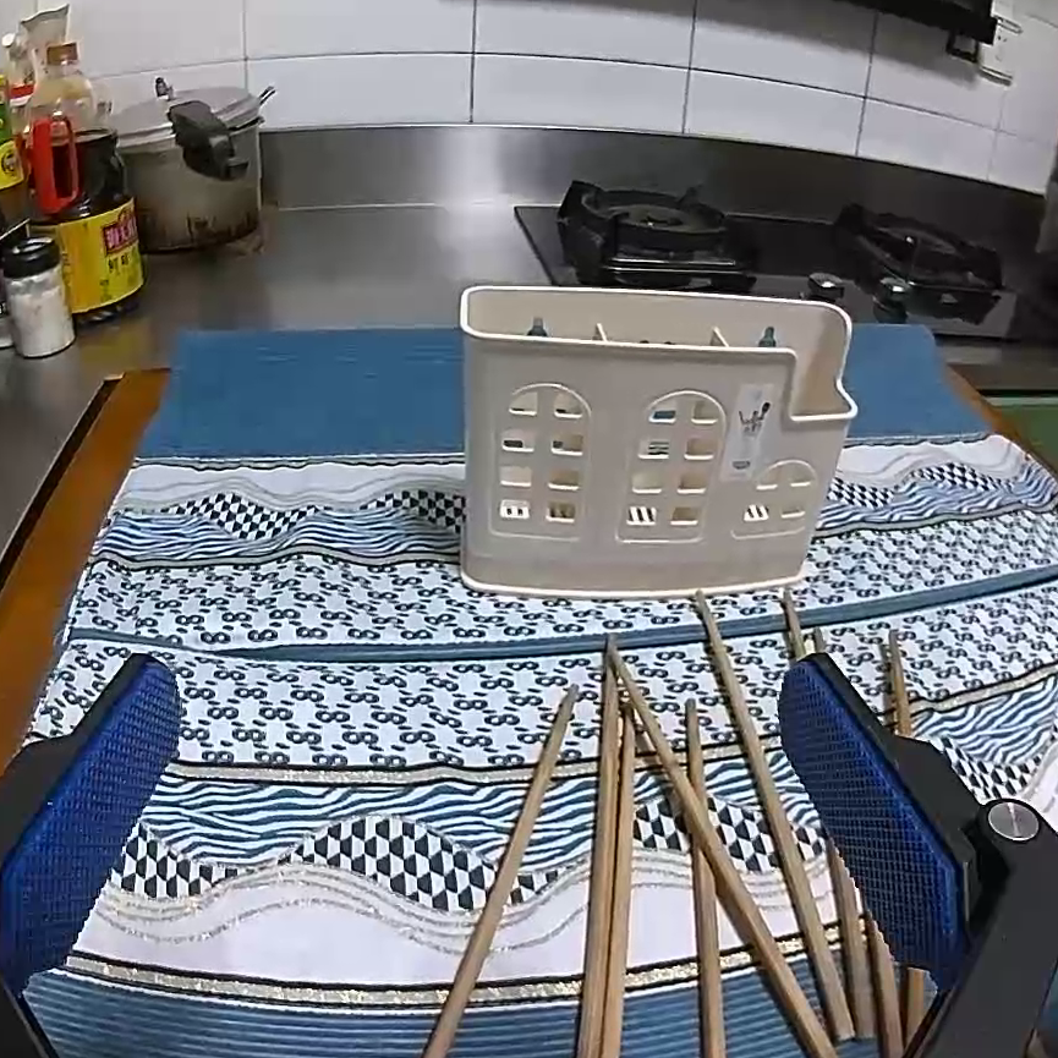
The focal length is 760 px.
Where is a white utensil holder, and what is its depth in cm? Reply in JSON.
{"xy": [653, 445], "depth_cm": 33.6}
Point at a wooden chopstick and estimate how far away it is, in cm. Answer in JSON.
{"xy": [483, 936], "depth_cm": 23.3}
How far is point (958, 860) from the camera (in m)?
0.06
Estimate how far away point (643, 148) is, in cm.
105.8
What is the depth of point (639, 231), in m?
0.85
